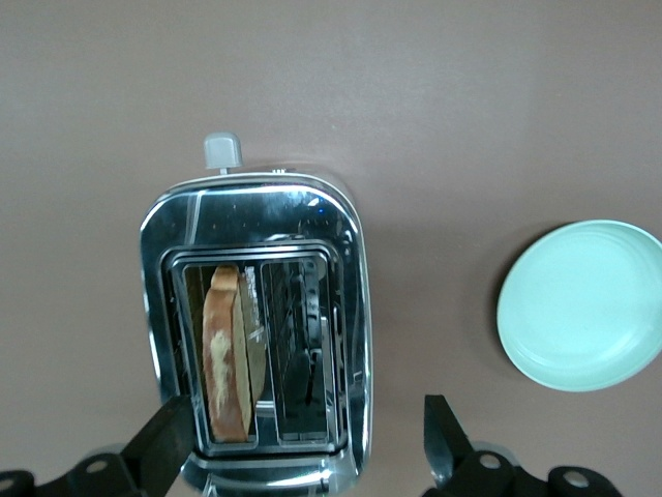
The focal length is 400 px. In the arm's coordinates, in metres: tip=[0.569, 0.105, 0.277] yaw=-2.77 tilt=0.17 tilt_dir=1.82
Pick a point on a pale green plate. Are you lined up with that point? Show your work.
Pale green plate: pixel (580, 308)
Where the gripper would land: (321, 305)
Error right in the picture ≈ 0.284 m
Error up in the picture ≈ -0.079 m
Picture right, in the arm's axes = (cos(yaw), sin(yaw)) = (cos(-2.77), sin(-2.77)) = (-0.932, -0.363)
Picture up, in the arm's axes = (-sin(yaw), cos(yaw)) = (0.363, -0.932)
Move = error right · picture right + error up · picture up = 0.284 · (-0.932, -0.363) + (-0.079) · (0.363, -0.932) = (-0.293, -0.029) m
Goal = tip + move = (0.569, 0.105) + (-0.293, -0.029) = (0.276, 0.076) m
Distance to move = √((-0.293)² + (-0.029)²) = 0.294 m
Lined up (within 0.02 m)? 0.294 ≥ 0.02, so no
